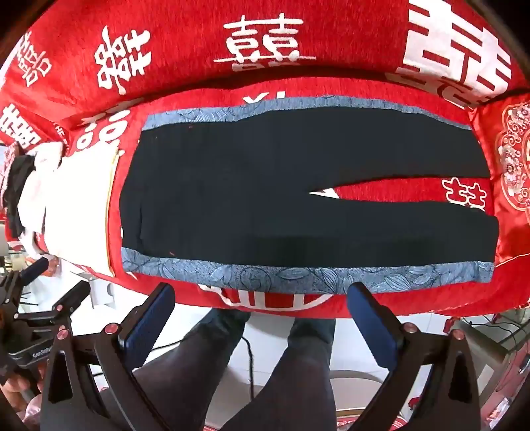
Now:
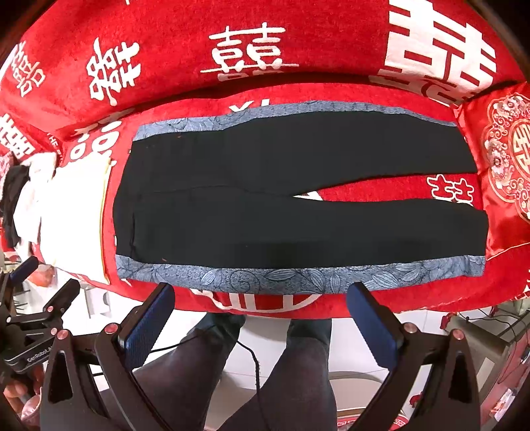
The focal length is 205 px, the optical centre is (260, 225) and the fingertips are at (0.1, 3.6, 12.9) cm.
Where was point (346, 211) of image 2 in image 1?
[360, 209]
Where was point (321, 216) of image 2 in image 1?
[335, 214]
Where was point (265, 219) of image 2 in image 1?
[278, 215]
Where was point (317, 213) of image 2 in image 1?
[331, 210]
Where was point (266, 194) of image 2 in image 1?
[280, 189]
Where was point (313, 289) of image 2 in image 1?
[325, 289]
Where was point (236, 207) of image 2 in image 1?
[248, 201]
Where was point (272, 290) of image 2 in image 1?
[283, 289]
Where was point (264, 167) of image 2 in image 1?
[278, 161]
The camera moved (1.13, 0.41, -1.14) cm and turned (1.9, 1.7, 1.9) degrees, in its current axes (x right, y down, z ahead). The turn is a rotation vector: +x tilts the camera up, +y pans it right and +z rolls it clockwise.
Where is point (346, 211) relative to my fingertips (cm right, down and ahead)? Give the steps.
Same point in image 1: (360, 209)
Lens distortion: small
Corrected for the turn = (360, 209) rotated by (-1.9, -1.7, -1.9) degrees = (352, 213)
Shift in x = 352 - 346 = 6 px, too small to triangulate
Depth by eye ≈ 29.4 cm
Right of the camera ≈ 13.1 cm
Down from the camera ≈ -2.2 cm
Offset = (right, down, depth) - fingertips = (13.1, -2.2, 29.4) - (0.1, 3.6, 12.9) = (13.0, -5.8, 16.5) cm
Between the fingers? no
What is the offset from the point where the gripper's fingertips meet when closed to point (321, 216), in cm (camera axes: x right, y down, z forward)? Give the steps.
Same point in image 1: (335, 214)
Lens distortion: small
Corrected for the turn = (335, 214) rotated by (-1.9, -1.7, -1.9) degrees = (328, 219)
Shift in x = 328 - 321 = 7 px, too small to triangulate
Depth by eye ≈ 29.8 cm
Right of the camera ≈ 9.1 cm
Down from the camera ≈ -1.3 cm
Offset = (right, down, depth) - fingertips = (9.1, -1.3, 29.8) - (0.1, 3.6, 12.9) = (9.0, -4.9, 16.9) cm
Between the fingers? no
